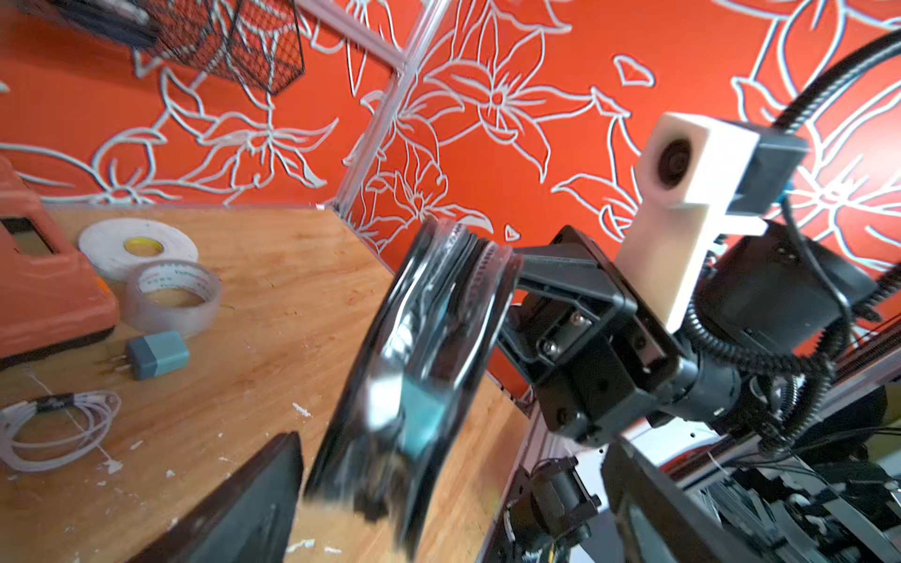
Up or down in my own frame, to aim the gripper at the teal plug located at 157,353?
down
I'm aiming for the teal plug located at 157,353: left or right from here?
left
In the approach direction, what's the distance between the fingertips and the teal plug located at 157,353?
21.5cm
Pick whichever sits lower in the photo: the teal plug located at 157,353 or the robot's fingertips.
the robot's fingertips
